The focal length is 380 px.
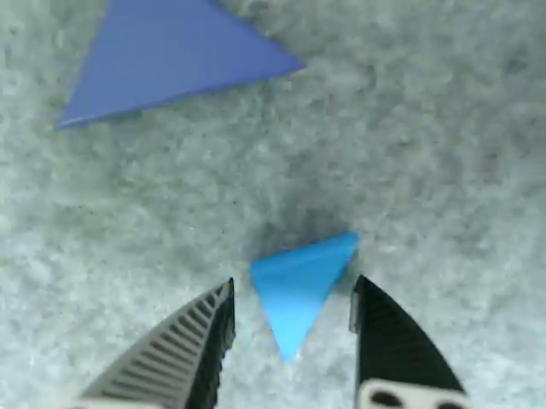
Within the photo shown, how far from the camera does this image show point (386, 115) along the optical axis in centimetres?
10.9

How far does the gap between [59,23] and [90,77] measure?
16 mm

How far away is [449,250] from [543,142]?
0.042 meters

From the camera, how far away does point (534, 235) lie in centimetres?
12.5

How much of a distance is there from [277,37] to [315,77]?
14 millimetres

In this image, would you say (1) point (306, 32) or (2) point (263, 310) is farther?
(2) point (263, 310)

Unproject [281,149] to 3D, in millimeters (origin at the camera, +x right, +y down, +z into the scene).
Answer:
(3, -17, 113)

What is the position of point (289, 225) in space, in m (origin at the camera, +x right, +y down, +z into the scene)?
(0.005, 0.006, 0.123)

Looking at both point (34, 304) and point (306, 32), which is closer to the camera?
point (306, 32)

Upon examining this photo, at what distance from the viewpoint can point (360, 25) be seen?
10.0 cm

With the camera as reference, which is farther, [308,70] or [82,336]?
[82,336]

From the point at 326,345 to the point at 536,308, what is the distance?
7.5 centimetres

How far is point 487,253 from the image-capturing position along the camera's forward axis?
127 mm

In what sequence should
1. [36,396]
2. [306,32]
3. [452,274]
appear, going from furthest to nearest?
1. [36,396]
2. [452,274]
3. [306,32]

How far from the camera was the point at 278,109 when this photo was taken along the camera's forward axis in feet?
0.355

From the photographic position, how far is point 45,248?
126mm

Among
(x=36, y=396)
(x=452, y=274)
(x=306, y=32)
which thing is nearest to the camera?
(x=306, y=32)

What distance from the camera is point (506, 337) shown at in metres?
0.142

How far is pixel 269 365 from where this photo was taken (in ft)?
0.480

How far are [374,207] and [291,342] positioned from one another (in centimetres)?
5.3

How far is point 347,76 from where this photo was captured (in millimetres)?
105

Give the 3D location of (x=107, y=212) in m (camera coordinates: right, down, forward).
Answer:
(-0.052, 0.002, 0.121)

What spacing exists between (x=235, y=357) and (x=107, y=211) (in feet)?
0.232
